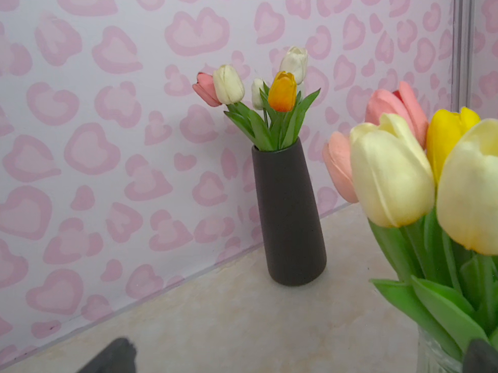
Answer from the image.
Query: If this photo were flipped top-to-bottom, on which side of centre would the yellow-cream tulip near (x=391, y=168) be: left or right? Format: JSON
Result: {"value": "right"}
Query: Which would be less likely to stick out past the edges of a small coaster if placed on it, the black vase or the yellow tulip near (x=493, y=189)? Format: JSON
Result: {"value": "the yellow tulip"}
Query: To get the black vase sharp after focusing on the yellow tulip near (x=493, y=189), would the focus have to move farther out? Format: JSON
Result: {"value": "yes"}
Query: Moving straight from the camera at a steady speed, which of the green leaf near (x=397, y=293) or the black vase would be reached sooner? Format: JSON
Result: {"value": "the green leaf"}
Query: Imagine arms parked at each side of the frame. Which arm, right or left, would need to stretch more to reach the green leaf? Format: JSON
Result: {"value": "left"}
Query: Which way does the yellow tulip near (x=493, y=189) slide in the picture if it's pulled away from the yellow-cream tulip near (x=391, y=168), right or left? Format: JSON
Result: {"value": "right"}
